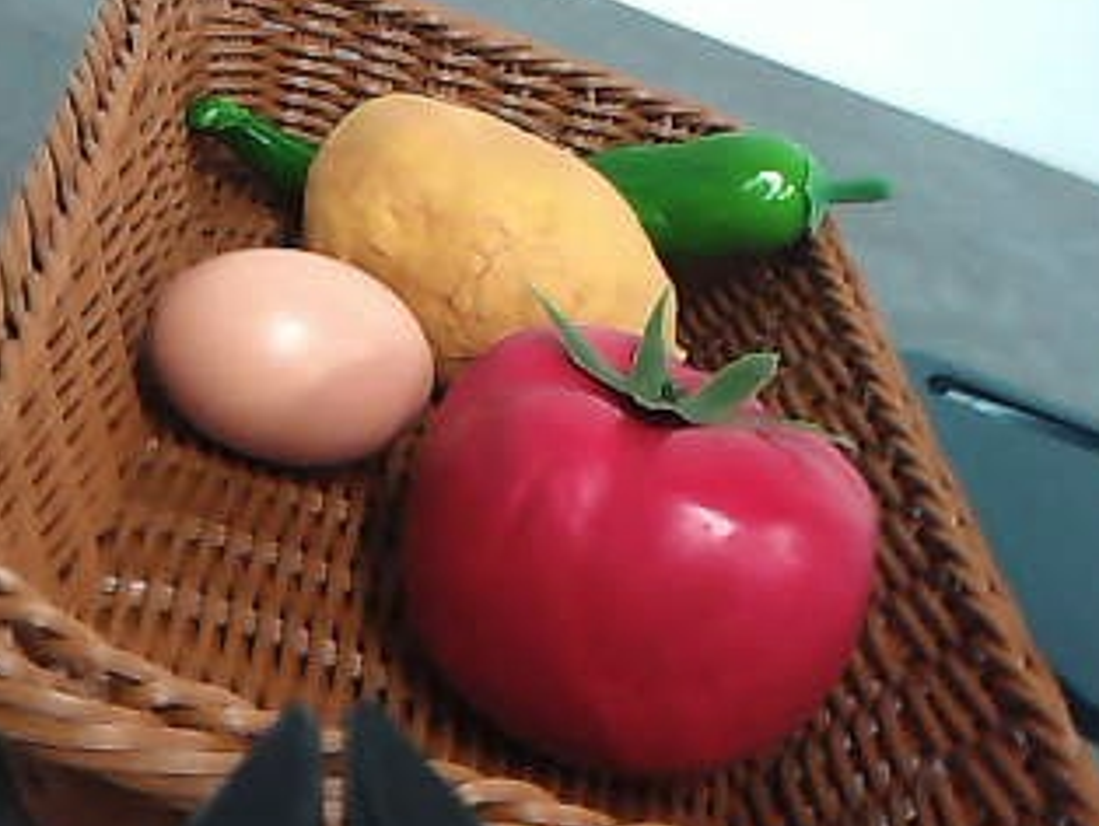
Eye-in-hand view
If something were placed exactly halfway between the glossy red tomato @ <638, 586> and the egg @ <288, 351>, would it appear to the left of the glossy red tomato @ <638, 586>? yes
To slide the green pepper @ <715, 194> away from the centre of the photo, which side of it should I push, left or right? left
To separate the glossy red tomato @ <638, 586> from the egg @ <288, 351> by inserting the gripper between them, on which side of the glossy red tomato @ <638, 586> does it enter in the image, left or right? left
